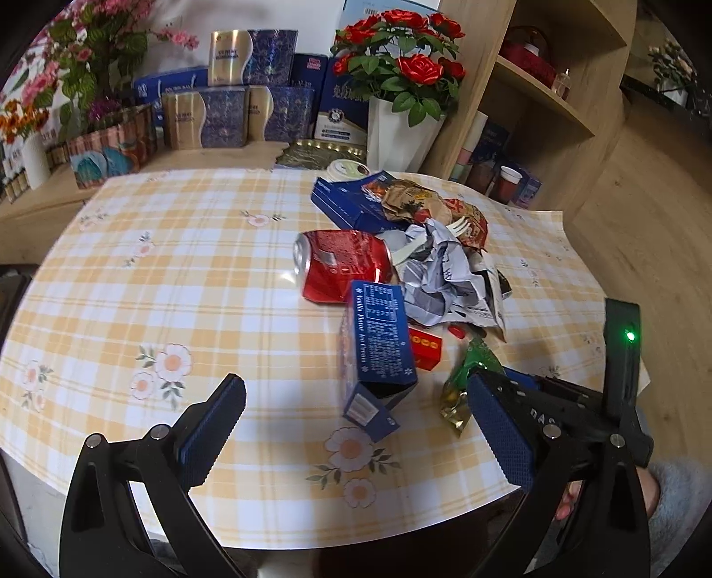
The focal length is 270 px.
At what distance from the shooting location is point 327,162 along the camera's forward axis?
0.59 meters

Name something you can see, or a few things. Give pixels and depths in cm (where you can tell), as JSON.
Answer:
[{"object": "wrapper", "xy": [467, 369]}, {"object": "blue ice-cream box", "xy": [378, 342], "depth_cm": 17.8}, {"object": "crushed red can", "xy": [342, 264], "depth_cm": 28.8}, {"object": "pink flower plant", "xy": [66, 66]}, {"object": "yellow-checked table", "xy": [177, 275], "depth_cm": 26.6}]

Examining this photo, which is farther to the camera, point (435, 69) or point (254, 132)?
point (254, 132)

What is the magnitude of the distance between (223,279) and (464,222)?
11.07 inches

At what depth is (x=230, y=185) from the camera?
1.329ft

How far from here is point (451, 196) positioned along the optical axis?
555mm

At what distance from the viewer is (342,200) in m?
0.36

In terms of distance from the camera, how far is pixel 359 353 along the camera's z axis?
169 millimetres

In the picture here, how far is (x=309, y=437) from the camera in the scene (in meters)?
0.20

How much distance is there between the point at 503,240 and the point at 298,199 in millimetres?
403

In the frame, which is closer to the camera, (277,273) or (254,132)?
(277,273)

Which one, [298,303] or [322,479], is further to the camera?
[298,303]

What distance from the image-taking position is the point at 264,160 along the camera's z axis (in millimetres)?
557

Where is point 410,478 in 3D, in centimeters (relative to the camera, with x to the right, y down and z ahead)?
(4.7, 15.2, 18.8)

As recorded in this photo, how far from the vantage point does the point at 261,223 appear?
13.95 inches

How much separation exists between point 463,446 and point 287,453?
0.16 metres

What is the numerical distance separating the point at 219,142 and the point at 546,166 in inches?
38.25

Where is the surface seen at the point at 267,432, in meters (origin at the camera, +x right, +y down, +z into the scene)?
(-0.069, 0.109, 0.191)
